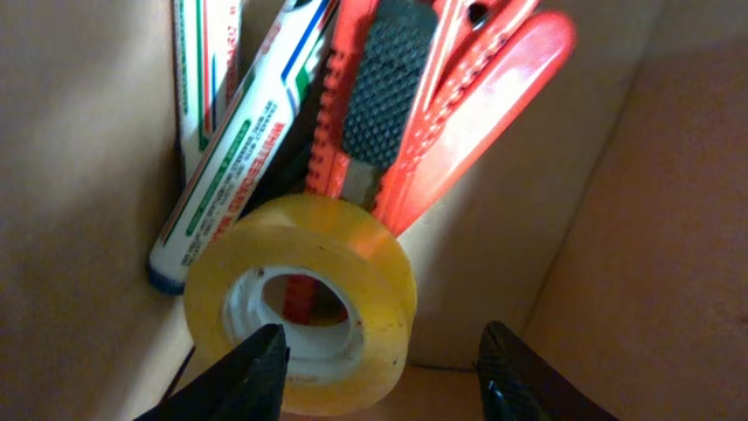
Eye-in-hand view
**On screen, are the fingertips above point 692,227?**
no

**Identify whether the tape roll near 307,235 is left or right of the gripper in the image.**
left

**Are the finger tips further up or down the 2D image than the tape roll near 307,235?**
down

